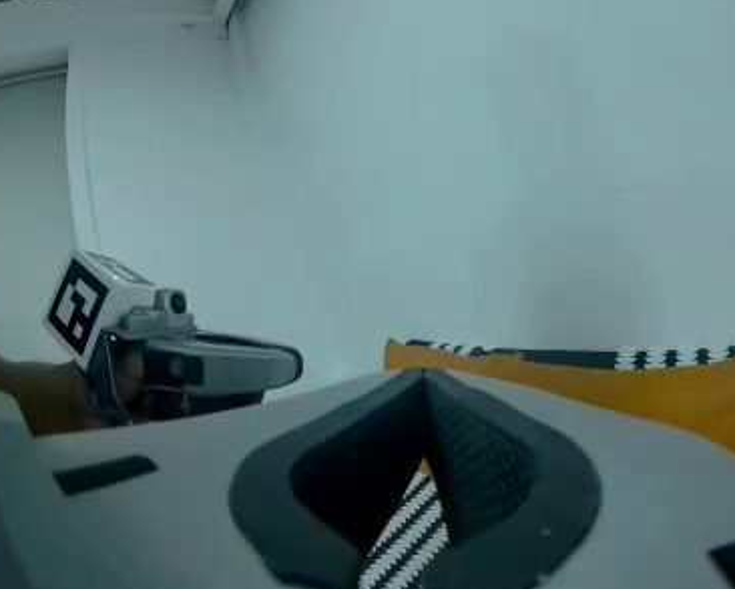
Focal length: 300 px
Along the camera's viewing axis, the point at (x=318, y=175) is 4 ft out.
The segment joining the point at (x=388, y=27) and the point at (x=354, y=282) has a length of 3 ft.
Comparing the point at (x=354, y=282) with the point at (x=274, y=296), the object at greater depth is the point at (x=274, y=296).
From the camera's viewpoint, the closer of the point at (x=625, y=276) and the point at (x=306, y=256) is the point at (x=625, y=276).
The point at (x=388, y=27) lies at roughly 2 ft from the camera.
